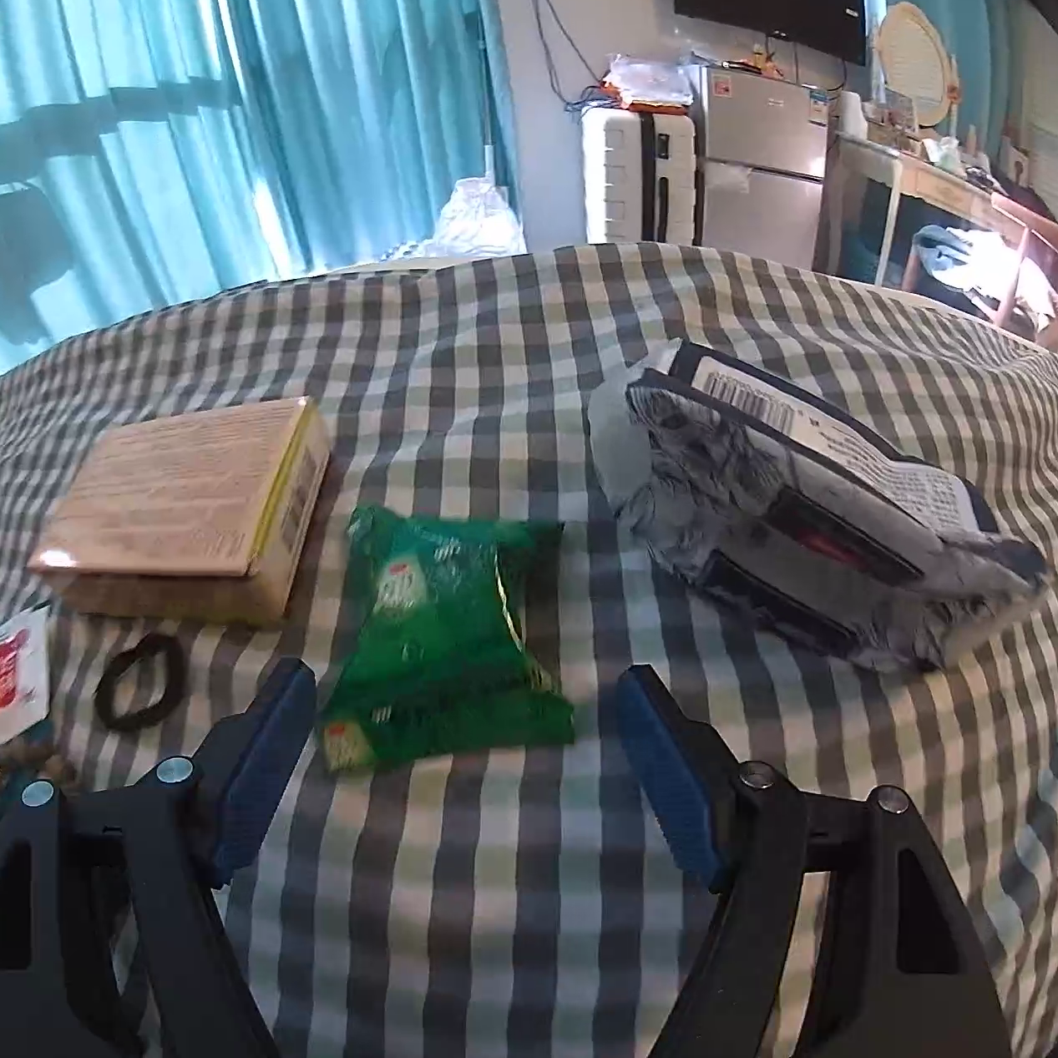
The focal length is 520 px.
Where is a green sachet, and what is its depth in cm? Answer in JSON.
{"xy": [437, 675], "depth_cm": 11.4}
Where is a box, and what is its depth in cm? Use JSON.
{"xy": [182, 517], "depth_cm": 13.9}
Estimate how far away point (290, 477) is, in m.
0.15
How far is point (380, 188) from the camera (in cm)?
155.6
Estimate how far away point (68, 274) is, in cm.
75.1
